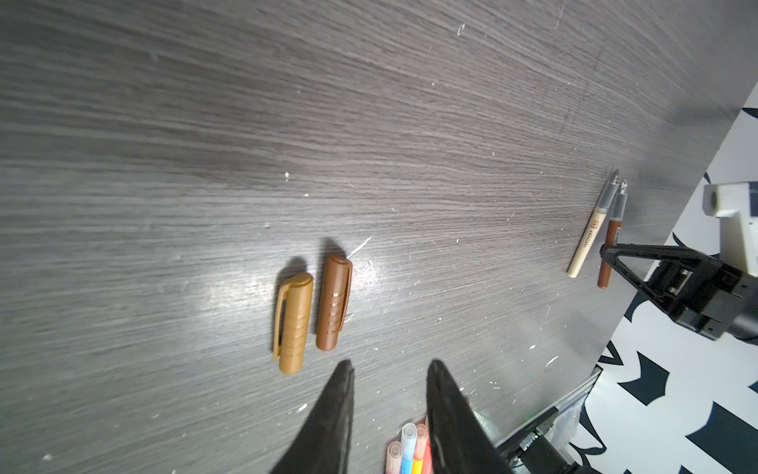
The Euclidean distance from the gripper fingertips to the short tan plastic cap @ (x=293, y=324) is 2.6 in.
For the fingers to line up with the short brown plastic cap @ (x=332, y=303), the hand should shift 1.2 in left.
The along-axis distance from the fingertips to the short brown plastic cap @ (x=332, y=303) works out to 2.1 in.
